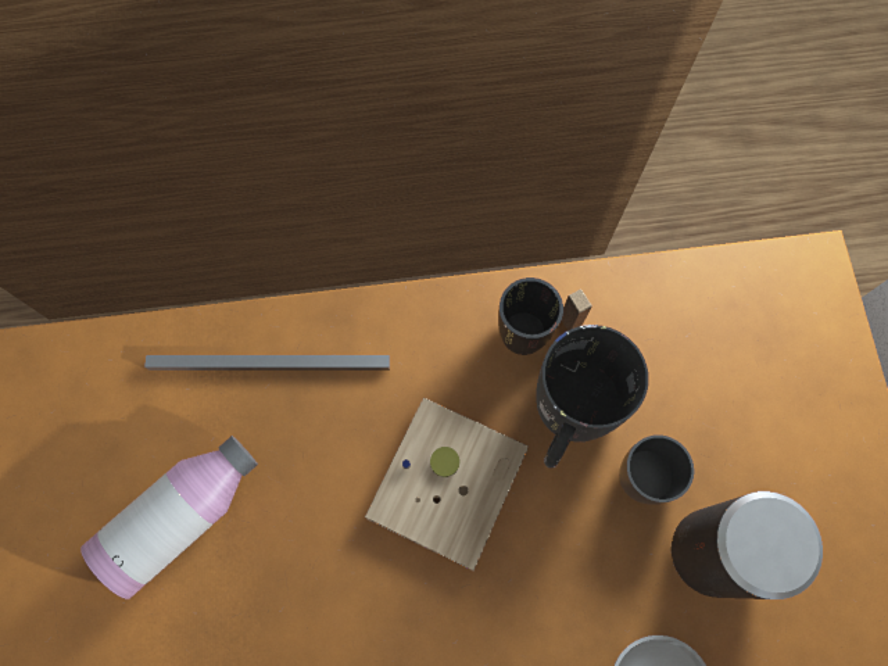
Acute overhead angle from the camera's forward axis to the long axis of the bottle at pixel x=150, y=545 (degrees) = 48 deg
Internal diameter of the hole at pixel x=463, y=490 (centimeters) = 0.8 cm
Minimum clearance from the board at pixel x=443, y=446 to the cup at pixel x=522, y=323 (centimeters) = 6.6 cm
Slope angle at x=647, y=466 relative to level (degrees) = 0 deg
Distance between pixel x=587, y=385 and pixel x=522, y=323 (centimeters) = 7.3 cm
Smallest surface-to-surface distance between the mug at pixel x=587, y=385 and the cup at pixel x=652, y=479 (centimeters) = 1.7 cm
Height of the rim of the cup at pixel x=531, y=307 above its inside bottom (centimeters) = 6.2 cm
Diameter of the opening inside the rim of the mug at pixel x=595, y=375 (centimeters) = 7.2 cm
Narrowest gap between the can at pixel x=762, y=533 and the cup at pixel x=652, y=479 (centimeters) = 1.7 cm
